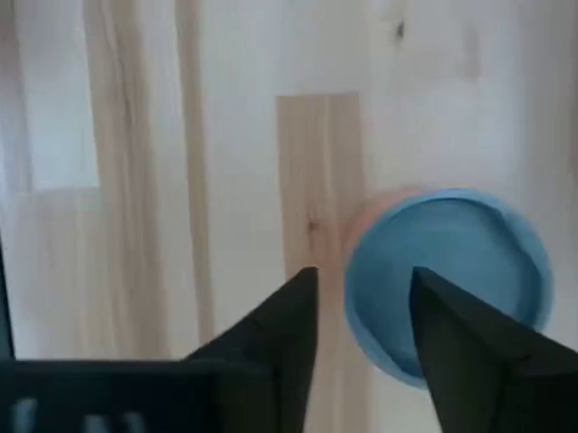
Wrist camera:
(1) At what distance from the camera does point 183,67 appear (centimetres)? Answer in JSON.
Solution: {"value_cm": 18.3}
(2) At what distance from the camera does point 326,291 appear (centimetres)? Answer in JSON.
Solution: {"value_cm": 17.7}
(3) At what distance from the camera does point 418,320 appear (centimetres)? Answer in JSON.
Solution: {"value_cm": 9.6}
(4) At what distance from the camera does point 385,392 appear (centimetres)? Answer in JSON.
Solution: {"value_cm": 17.3}
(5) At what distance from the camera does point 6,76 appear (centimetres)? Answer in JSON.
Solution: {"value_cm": 19.9}
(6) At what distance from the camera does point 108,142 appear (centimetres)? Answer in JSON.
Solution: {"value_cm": 19.3}
